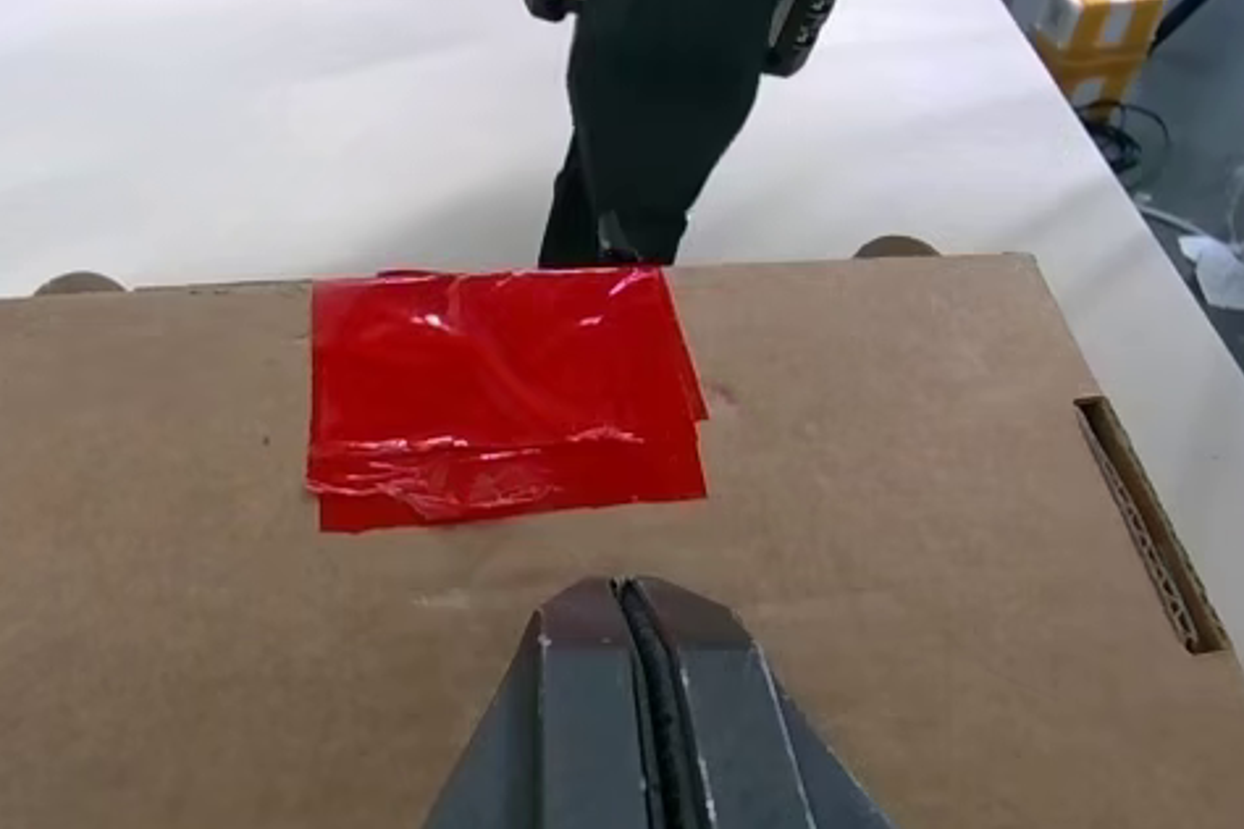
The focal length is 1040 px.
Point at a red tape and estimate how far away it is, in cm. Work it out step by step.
Pixel: (505, 397)
Endpoints: (310, 407), (697, 377)
Apparent size = sqrt((697 - 310)**2 + (407 - 377)**2) = 388 px
True size ~ 4.7 cm
Distance = focal length * true size / apparent size = 1040 * 4.7 / 388 = 12.6 cm
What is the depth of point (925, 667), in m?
0.102
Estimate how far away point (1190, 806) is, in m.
0.094
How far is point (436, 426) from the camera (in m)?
0.120
